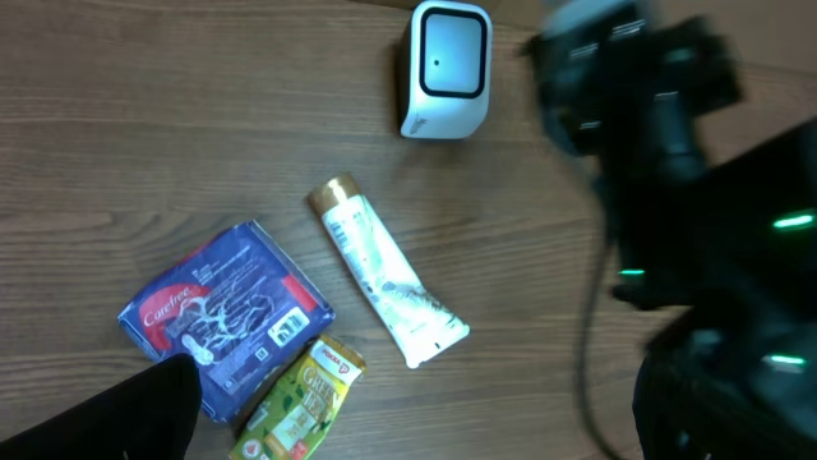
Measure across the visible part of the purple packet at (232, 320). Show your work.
Physical size ≈ 11.8 cm
Opposite edges: (178, 264), (276, 365)
Apparent size = √((276 − 178)² + (365 − 264)²) = 141 px
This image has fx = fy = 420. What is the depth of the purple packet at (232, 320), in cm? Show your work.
Distance = focal length × physical size ÷ apparent size = 420 × 11.8 ÷ 141 = 35.1 cm
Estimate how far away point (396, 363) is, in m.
0.440
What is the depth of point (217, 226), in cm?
40.8
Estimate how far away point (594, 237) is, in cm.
53.6
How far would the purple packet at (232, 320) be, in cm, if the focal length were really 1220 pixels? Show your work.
Distance = focal length × physical size ÷ apparent size = 1220 × 11.8 ÷ 141 = 102.1 cm
